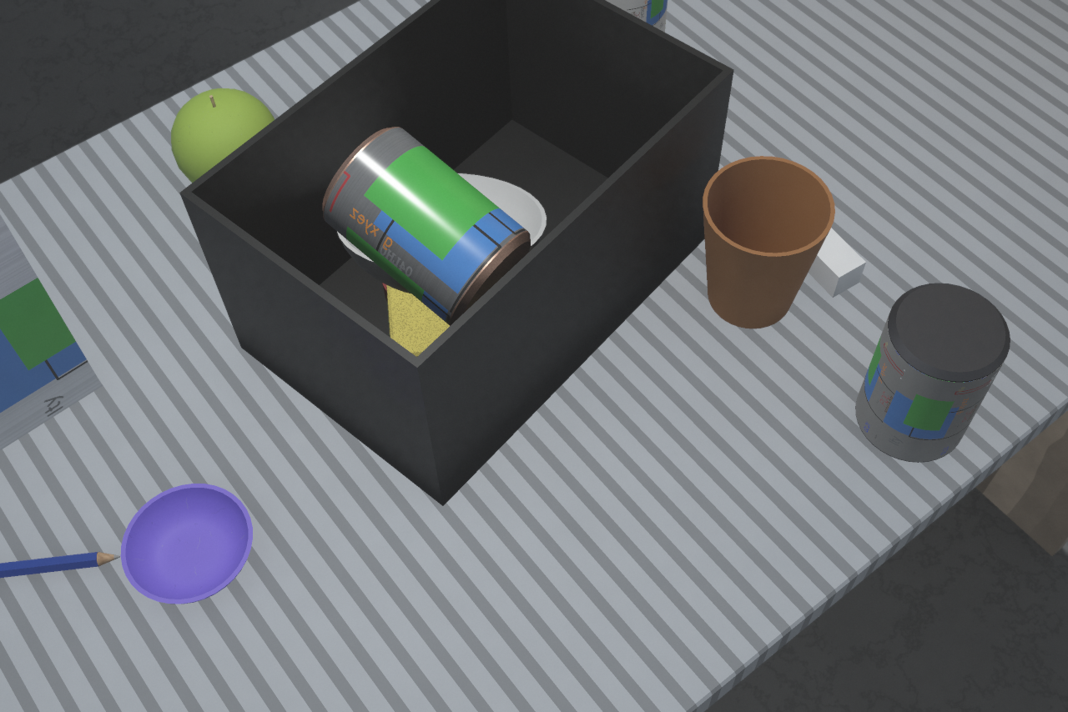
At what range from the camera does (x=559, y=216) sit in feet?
3.09

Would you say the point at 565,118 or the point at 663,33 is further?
the point at 565,118

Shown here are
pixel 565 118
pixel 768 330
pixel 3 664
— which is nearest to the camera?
pixel 3 664

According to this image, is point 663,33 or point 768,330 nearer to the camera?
point 663,33

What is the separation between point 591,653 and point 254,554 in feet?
0.75

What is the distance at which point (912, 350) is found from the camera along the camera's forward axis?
74.0 cm

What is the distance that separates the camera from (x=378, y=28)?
1069 mm

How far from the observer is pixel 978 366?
73.3cm

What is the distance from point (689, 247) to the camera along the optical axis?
0.91m

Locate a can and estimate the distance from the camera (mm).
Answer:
(422,223), 704 mm

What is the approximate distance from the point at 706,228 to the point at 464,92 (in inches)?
8.93

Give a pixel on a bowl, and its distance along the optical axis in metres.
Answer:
[187,544], 0.795 metres

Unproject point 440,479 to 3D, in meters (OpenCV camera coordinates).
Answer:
(-0.060, 0.080, 0.782)

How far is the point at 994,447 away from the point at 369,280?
0.46 meters

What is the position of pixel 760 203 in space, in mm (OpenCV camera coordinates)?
(162, -109, 870)

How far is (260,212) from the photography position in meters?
0.81

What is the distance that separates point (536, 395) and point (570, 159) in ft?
0.77

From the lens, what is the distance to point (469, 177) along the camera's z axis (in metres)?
0.89

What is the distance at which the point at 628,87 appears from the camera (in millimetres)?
869
